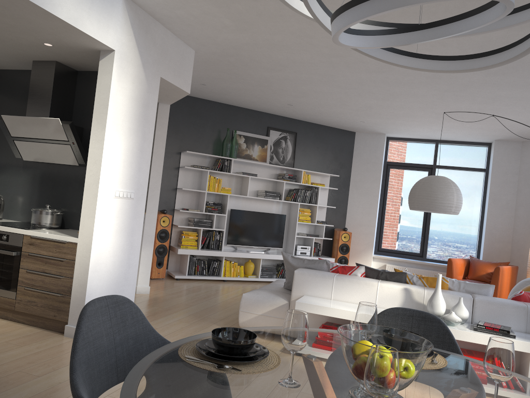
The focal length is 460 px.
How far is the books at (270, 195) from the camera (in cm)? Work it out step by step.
Edge pixels: (257, 193), (280, 196)
Actual span ≈ 43.0 cm
Apparent span = sqrt((280 - 257)^2 + (196 - 193)^2) = 23 px
Depth = focal length * actual span / apparent span = 460 * 43.0 / 23 = 860.0 cm
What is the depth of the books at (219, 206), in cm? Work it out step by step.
Edge pixels: (205, 204), (222, 206)
Actual span ≈ 28.6 cm
Apparent span = sqrt((222 - 205)^2 + (206 - 204)^2) = 17 px
Depth = focal length * actual span / apparent span = 460 * 28.6 / 17 = 773.9 cm
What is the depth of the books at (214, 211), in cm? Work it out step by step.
Edge pixels: (205, 210), (222, 212)
Actual span ≈ 29.7 cm
Apparent span = sqrt((222 - 205)^2 + (212 - 210)^2) = 17 px
Depth = focal length * actual span / apparent span = 460 * 29.7 / 17 = 803.6 cm
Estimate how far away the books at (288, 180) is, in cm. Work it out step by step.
Edge pixels: (278, 179), (296, 181)
Actual span ≈ 33.9 cm
Apparent span = sqrt((296 - 278)^2 + (181 - 179)^2) = 18 px
Depth = focal length * actual span / apparent span = 460 * 33.9 / 18 = 866.3 cm
